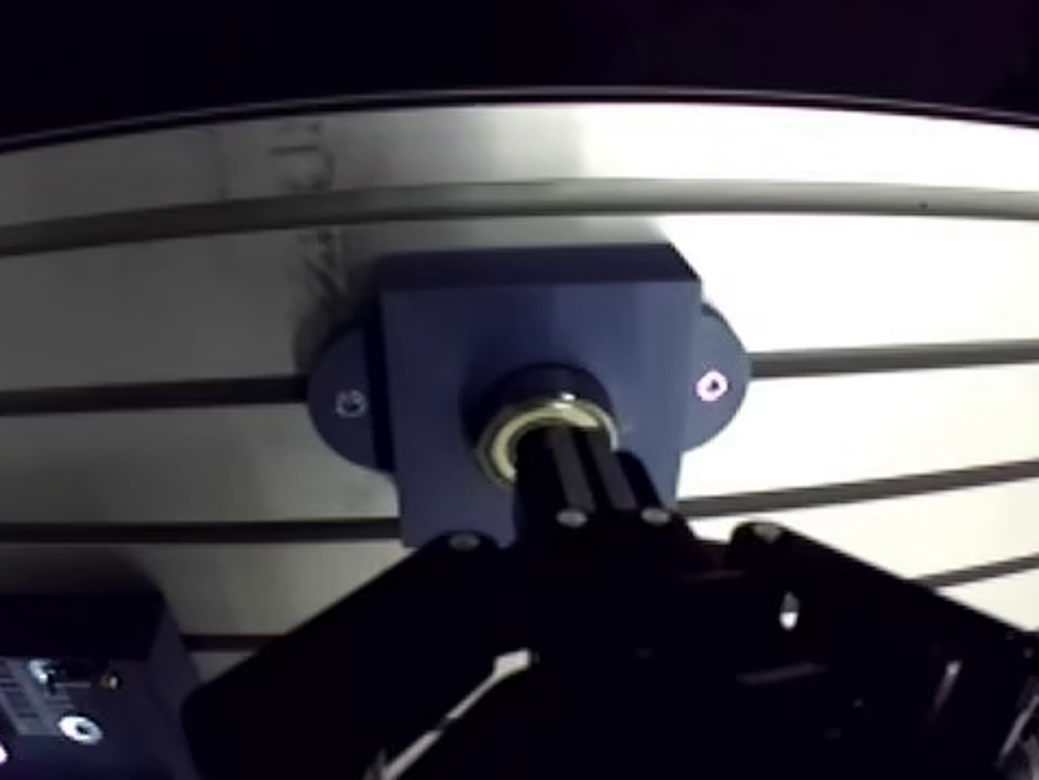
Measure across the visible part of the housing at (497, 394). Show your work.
Real span ≈ 11.9 cm
Edges: (307, 404), (747, 382)
Span in pixels = √((747 - 307)² + (404 - 382)²) = 441 px
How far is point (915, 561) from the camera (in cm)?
26.6
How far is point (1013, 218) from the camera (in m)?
0.203
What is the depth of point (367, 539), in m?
0.254
